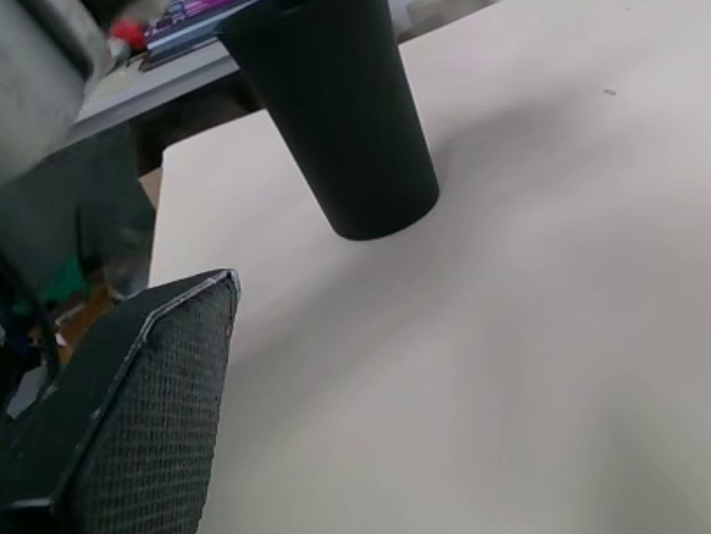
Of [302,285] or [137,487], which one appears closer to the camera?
[137,487]

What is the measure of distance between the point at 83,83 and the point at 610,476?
203 millimetres

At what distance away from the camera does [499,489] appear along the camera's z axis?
7.34 inches

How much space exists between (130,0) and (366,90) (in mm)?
103

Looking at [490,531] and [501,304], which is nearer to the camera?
[490,531]

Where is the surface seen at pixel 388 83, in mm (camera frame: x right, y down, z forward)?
(15, -83, 311)

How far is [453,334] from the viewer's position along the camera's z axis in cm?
25.3

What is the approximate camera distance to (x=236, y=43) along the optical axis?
0.290 metres

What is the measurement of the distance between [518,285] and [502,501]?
0.100 m

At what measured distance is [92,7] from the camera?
0.234 metres

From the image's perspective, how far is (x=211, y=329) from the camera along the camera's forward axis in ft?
0.308

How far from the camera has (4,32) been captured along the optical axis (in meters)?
0.206

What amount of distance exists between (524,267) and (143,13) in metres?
0.172

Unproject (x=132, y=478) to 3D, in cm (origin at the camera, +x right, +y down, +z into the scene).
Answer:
(-2.1, 2.0, 6.8)

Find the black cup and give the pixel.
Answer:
(332, 93)

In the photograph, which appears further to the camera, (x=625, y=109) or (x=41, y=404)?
(x=625, y=109)

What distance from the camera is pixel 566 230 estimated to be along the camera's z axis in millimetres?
281

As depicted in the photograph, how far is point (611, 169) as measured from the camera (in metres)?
0.307
